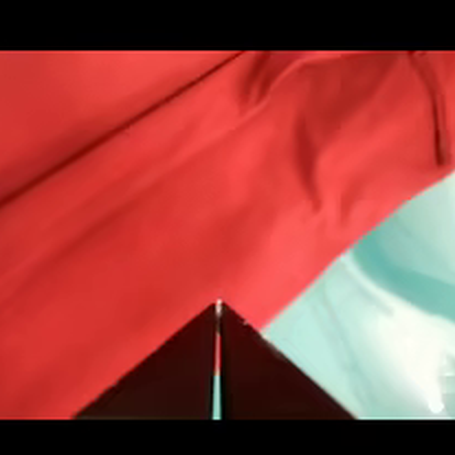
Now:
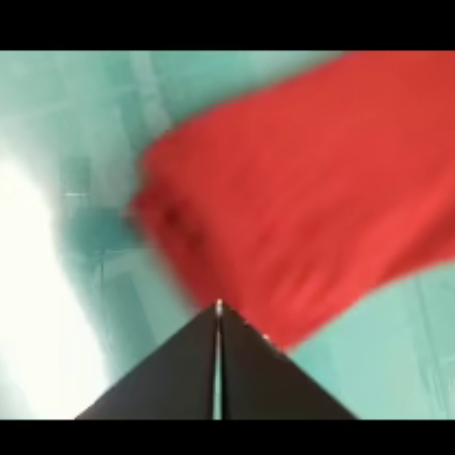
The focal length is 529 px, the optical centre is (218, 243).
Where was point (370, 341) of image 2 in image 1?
out of view
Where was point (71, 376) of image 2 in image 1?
out of view
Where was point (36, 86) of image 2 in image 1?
out of view
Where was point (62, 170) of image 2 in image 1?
out of view
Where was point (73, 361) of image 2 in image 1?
out of view
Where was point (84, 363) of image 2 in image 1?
out of view
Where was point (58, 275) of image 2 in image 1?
out of view
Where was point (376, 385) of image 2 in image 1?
out of view
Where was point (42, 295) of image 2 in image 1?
out of view
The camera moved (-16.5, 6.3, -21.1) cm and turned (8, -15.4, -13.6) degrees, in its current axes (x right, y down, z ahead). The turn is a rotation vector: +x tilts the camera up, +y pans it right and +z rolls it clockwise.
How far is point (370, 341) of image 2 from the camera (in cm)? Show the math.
In image 1: out of view, so can't triangulate
Depth ~ 47.1 cm
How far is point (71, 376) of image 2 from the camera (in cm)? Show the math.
In image 1: out of view, so can't triangulate
Depth ~ 40.7 cm
